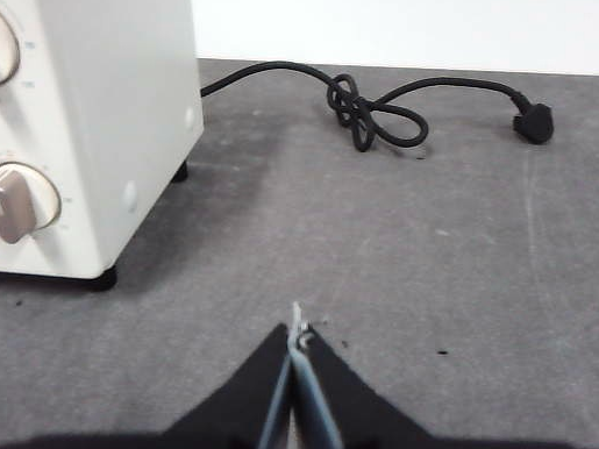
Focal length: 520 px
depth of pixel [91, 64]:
25.4 centimetres
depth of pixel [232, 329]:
29.9 centimetres
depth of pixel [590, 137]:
53.3 centimetres
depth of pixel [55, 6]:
22.1 centimetres
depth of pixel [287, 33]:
72.9 centimetres
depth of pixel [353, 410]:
8.6 centimetres
